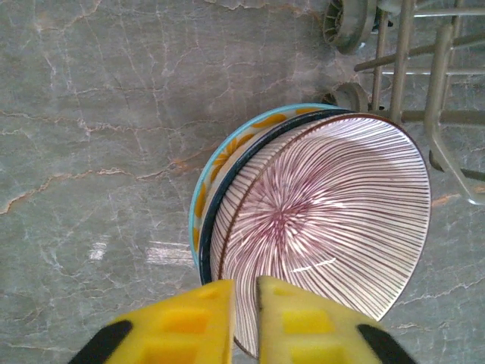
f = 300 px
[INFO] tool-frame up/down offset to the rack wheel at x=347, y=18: up: 8 cm
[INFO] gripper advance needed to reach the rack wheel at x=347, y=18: 12 cm
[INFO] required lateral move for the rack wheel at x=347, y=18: right
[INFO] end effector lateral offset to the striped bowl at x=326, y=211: right: 5 cm
